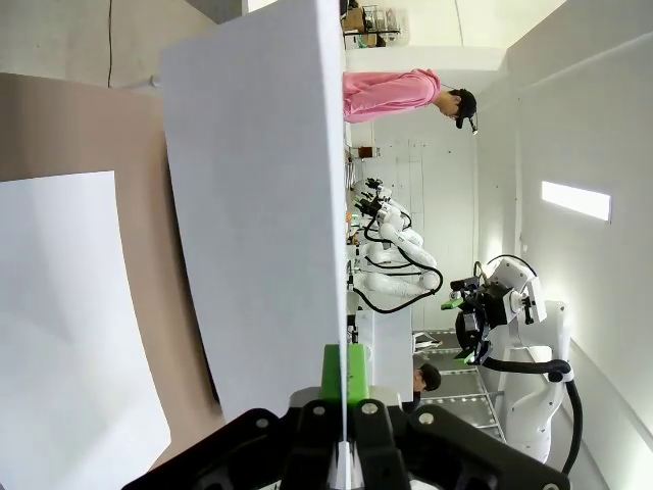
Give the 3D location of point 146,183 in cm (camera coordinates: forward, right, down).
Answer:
(35.4, -18.7, -6.9)

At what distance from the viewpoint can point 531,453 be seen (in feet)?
2.11

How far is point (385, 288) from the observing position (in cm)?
218.9

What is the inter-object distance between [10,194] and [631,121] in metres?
2.53

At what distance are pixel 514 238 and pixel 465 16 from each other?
2.95 m

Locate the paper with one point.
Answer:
(255, 204)

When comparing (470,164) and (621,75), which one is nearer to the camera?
(621,75)

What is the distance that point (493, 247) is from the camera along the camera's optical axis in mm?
4364

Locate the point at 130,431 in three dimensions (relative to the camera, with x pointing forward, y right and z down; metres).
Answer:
(0.294, -0.189, 0.178)

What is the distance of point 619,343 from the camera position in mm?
1796

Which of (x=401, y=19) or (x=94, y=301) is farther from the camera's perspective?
(x=401, y=19)

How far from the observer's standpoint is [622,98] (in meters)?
1.55

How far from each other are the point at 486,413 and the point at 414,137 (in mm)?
3854

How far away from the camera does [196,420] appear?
426 mm

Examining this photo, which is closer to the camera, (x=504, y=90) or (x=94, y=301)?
(x=94, y=301)

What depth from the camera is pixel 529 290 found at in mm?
575

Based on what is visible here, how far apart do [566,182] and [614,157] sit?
705 mm

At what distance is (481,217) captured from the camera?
4837 mm
